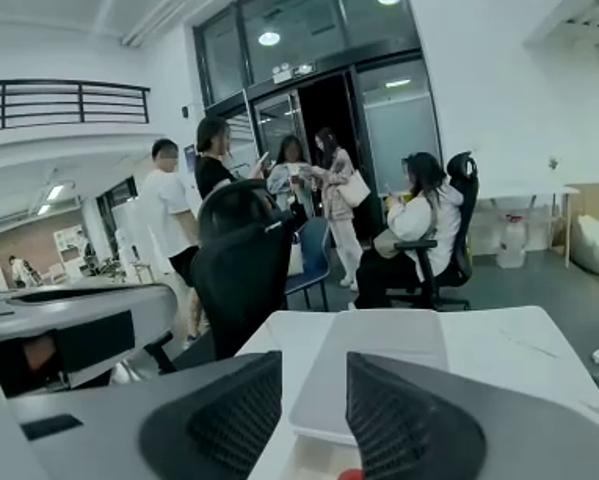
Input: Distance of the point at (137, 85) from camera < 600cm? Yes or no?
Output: Yes.
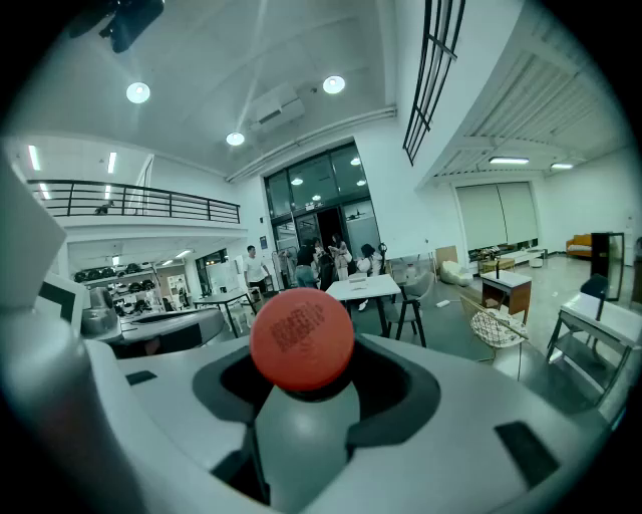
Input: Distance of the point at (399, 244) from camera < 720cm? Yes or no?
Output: Yes.
